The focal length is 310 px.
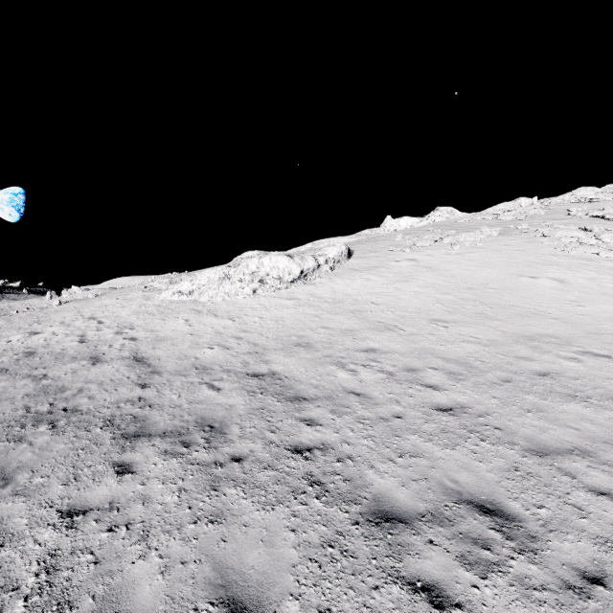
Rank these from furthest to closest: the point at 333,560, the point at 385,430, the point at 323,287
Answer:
the point at 323,287 > the point at 385,430 > the point at 333,560

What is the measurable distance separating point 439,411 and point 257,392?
5.18m

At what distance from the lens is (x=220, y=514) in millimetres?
5141

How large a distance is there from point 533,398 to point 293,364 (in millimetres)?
7336

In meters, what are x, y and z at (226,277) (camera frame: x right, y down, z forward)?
(-5.70, -2.08, 21.84)

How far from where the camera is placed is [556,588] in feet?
13.4

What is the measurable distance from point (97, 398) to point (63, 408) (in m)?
0.81

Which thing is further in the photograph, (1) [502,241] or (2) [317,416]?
(1) [502,241]

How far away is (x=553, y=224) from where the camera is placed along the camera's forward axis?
2709 cm

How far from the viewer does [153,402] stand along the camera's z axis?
8930 millimetres

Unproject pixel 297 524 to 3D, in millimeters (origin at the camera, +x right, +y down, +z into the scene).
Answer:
(-147, 3521, 4953)

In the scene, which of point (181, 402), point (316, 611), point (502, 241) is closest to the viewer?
point (316, 611)

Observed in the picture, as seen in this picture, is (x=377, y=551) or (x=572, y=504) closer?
(x=377, y=551)

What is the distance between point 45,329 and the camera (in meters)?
19.5

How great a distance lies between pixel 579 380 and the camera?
30.6 ft

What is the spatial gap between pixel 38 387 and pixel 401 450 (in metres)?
11.7

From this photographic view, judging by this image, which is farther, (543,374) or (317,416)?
(543,374)

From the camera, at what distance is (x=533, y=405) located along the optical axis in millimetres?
8266

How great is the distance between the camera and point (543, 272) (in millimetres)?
18562

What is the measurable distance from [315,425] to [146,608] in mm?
4456

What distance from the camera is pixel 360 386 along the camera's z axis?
375 inches

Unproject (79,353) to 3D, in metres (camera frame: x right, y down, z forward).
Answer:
(-10.28, 2.15, 13.91)

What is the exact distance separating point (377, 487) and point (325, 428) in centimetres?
199
